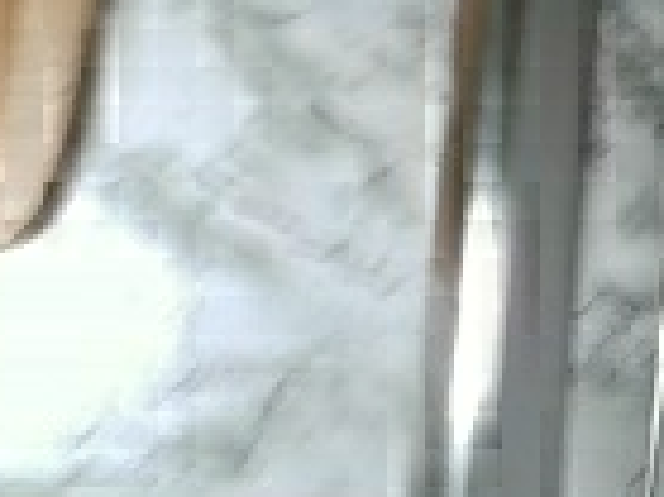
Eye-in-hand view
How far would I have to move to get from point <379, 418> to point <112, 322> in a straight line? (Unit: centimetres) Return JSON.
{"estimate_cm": 6.9}
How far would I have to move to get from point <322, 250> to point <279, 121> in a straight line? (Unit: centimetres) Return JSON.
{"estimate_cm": 3.4}
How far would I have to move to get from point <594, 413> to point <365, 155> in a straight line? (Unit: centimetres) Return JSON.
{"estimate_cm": 8.8}
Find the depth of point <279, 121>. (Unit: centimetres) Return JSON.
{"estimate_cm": 36.7}
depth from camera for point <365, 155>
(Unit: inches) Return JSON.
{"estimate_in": 14.5}
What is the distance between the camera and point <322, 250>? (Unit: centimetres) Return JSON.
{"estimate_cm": 37.0}
